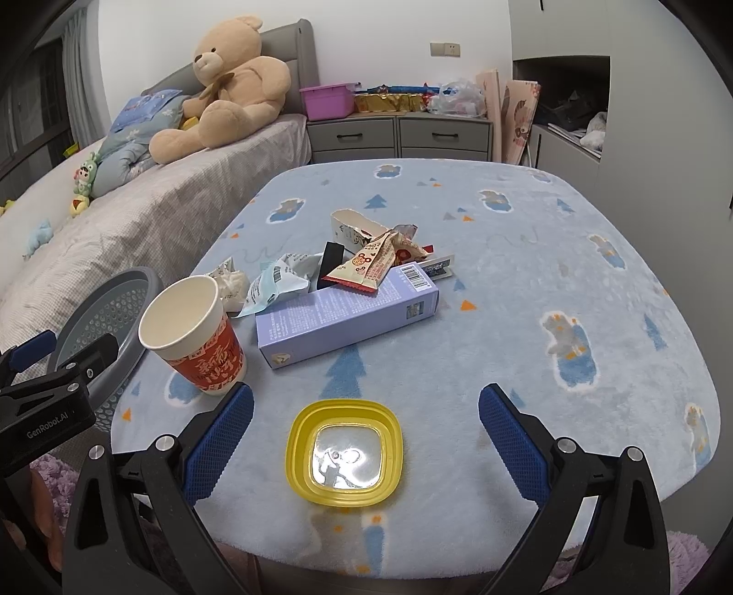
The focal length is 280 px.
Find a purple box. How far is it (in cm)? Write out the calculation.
Location: (321, 321)
Edges: (258, 342), (434, 284)
Apparent size = √((434 − 258)² + (342 − 284)²) = 185 px
Physical size ≈ 14.7 cm
Depth = focal length × physical size / apparent size = 280 × 14.7 / 185 = 22.2 cm
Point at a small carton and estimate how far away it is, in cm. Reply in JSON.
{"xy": [352, 228], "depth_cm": 29.7}
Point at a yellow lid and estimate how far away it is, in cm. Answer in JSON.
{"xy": [344, 445], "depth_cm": 17.2}
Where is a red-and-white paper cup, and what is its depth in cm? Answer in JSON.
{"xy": [202, 352], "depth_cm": 16.5}
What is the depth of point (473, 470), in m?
0.15
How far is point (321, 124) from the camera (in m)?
1.18
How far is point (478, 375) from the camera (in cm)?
20.0
